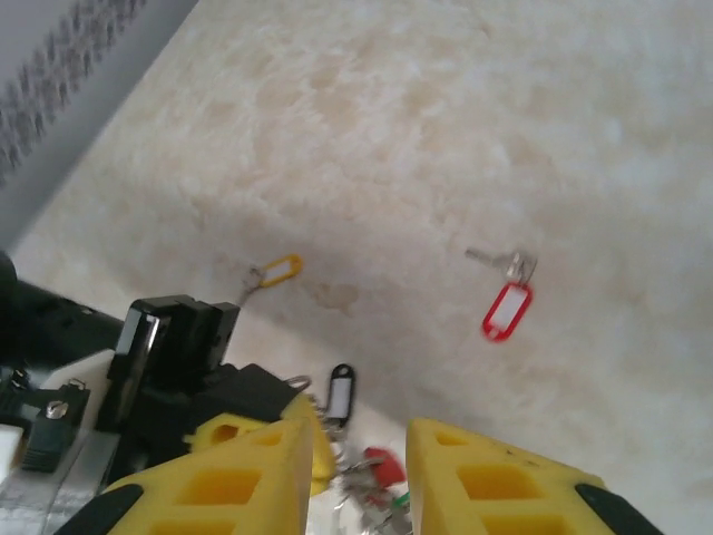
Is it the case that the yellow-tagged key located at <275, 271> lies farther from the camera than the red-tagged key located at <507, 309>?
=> yes
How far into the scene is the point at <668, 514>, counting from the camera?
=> 24cm
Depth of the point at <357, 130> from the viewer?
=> 45cm
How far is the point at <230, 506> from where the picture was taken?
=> 6cm
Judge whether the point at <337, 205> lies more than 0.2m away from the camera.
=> yes
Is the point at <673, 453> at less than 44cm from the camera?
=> yes
